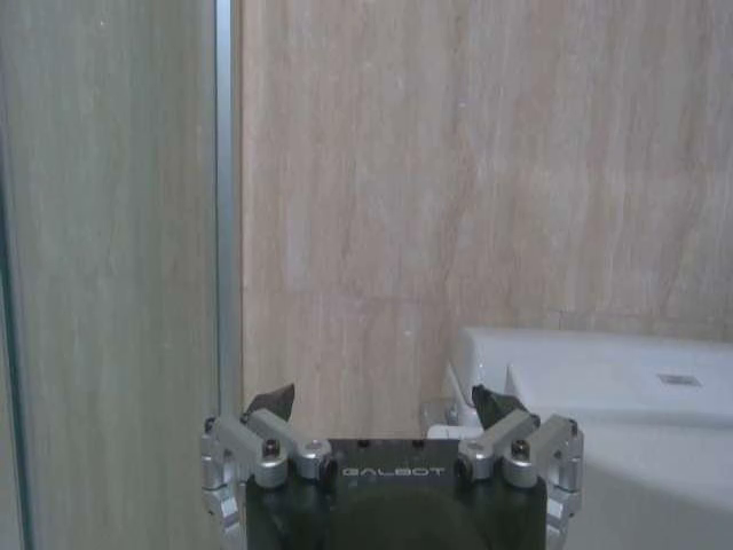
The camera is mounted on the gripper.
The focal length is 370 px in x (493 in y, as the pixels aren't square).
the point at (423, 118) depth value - 65 cm
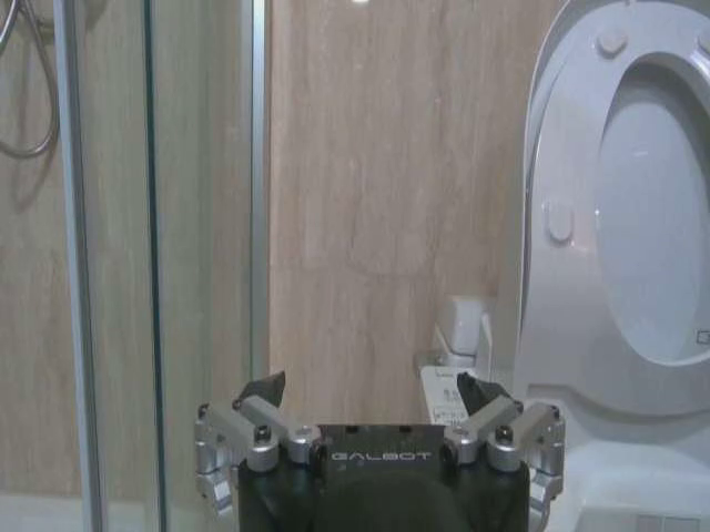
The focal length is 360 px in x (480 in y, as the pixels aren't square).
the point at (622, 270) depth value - 51 cm
